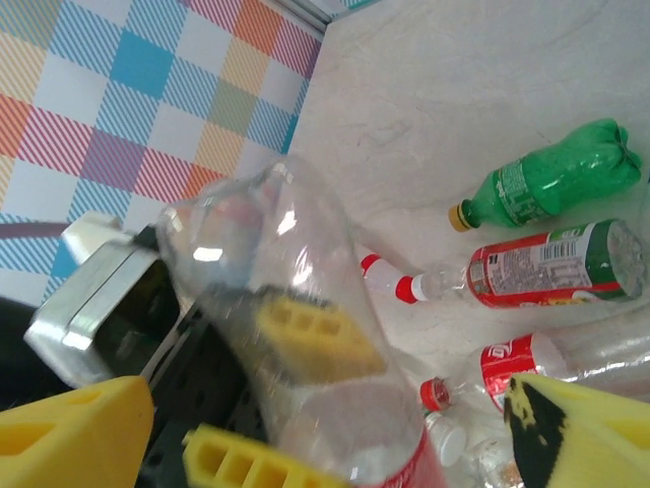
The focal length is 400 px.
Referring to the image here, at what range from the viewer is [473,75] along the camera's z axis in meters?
0.488

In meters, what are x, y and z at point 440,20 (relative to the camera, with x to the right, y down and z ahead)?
(0.169, -0.317, 0.558)

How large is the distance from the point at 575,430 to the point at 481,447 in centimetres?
36.6

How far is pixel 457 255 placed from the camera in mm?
449

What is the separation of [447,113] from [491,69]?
0.068m

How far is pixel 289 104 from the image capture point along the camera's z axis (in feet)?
2.832

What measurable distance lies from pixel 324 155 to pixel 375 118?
124 mm

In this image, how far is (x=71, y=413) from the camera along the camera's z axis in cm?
7.2

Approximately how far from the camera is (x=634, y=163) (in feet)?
1.007

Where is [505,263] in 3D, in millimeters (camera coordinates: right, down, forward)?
(156, 16, 336)

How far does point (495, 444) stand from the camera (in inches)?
14.47

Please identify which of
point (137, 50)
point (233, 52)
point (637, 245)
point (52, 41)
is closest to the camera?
point (637, 245)

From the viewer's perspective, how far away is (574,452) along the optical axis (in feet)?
0.217

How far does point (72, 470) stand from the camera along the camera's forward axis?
0.211 ft

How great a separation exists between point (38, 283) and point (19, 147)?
22.0 cm

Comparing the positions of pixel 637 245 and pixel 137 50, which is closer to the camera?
pixel 637 245

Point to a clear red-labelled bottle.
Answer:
(305, 275)

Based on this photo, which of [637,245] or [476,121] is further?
[476,121]
